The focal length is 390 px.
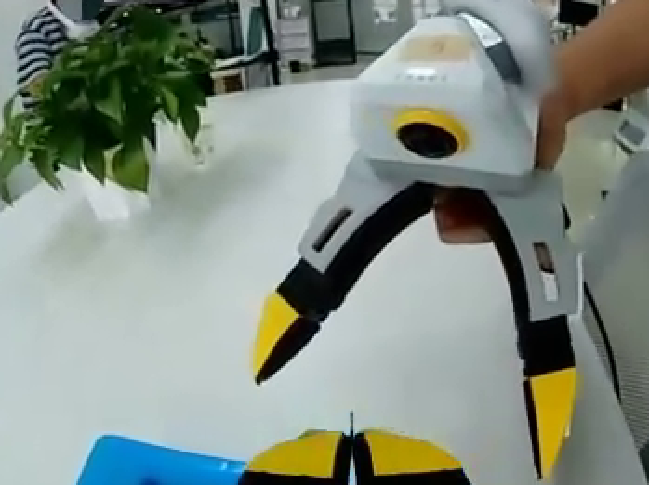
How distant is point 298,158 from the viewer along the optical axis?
0.742m

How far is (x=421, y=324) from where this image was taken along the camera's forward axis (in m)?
0.332

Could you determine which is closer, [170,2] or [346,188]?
[346,188]

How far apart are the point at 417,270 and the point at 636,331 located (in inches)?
9.13

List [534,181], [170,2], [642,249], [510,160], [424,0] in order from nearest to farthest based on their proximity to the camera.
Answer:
[510,160]
[534,181]
[642,249]
[170,2]
[424,0]

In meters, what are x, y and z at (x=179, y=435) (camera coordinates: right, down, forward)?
(-0.111, 0.144, 0.256)

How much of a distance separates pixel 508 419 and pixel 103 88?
1.862 ft

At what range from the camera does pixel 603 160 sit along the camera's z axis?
272.9cm

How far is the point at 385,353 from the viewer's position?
307 millimetres

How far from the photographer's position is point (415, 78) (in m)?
0.122

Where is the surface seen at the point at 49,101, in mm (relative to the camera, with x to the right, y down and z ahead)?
(-403, -206, 442)

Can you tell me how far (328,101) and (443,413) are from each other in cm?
113.2

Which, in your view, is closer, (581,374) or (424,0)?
(581,374)

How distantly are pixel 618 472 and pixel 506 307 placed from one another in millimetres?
187

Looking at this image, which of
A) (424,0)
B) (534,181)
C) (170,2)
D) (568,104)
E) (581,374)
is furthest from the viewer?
(424,0)

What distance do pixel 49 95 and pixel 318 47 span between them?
6.171 meters

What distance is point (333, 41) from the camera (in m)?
5.779

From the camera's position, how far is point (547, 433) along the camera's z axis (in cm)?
12.8

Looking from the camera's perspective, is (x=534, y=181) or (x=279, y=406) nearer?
(x=534, y=181)

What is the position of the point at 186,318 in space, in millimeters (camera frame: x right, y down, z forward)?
(-139, 75, 373)

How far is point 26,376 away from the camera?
31.1 cm

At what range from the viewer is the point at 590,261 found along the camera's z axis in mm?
335

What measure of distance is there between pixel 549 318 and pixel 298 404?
19.7 centimetres
